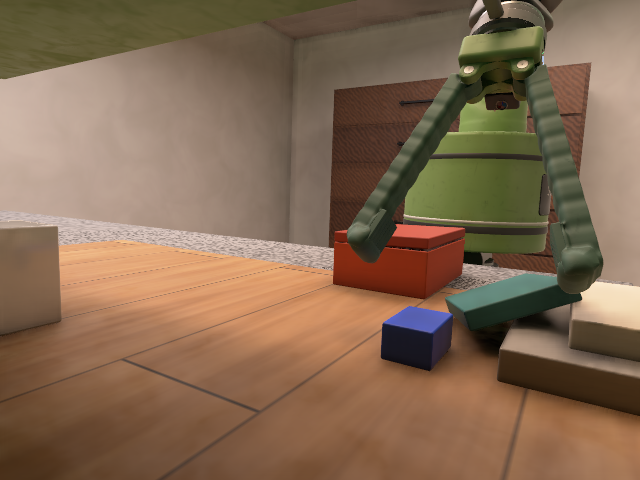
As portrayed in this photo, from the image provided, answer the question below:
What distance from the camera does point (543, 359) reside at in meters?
0.277

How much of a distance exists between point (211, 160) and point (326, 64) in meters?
1.877

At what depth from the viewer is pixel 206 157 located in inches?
161.02

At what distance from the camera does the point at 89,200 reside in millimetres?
3143

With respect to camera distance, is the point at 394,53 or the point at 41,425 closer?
the point at 41,425

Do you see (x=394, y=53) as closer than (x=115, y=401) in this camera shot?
No

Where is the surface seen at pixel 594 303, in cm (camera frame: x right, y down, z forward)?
(21.9, 5.1, 33.4)

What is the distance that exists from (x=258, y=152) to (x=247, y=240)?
12.738 ft

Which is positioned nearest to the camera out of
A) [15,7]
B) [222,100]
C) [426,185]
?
[15,7]

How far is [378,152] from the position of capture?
3807 mm

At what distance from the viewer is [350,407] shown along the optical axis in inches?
9.95

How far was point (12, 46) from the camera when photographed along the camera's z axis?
1.468 ft

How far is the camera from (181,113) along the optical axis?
3.789m

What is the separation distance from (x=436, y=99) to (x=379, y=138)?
3512 mm

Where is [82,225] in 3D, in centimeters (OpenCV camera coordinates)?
(-70.5, -4.3, 124.4)

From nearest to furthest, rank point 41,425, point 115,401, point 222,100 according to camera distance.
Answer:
point 41,425, point 115,401, point 222,100

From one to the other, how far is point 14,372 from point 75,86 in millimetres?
3321

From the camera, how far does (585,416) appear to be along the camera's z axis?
0.252 metres

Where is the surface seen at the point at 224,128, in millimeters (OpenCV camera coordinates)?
(-970, -1133, 4260)

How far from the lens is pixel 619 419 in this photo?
249 millimetres

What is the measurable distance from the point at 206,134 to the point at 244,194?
0.801m

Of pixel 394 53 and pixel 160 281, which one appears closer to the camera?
pixel 160 281

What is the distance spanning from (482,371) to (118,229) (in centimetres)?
110.5
